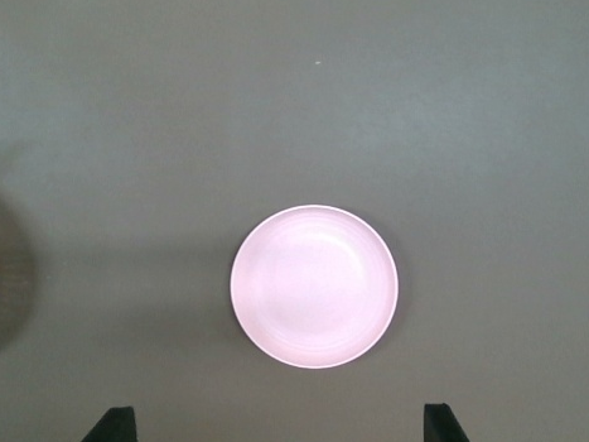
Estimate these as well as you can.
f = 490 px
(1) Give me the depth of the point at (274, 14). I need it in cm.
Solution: 56.9
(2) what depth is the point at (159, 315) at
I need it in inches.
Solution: 24.2
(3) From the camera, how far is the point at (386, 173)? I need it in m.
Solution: 0.575
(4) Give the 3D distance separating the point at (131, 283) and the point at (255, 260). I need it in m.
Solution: 0.162
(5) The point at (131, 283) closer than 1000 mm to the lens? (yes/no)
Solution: yes
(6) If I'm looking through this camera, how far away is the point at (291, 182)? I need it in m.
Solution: 0.586
